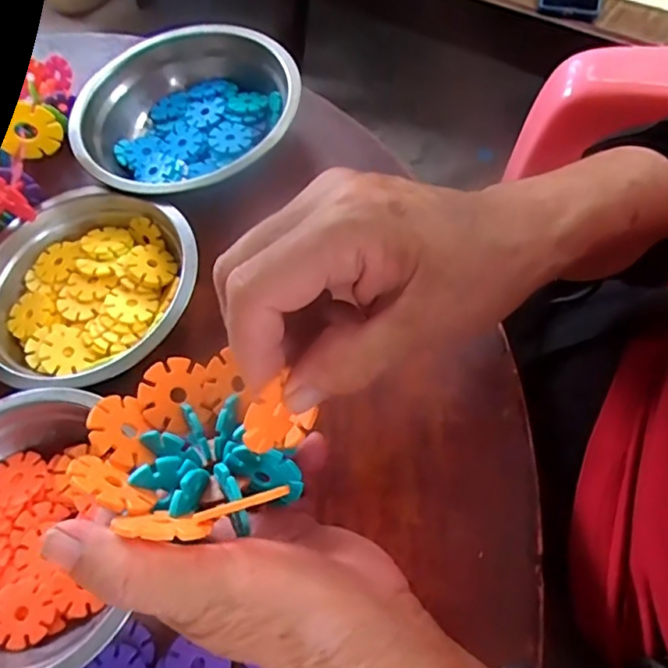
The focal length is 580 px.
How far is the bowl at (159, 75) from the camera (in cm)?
41.8
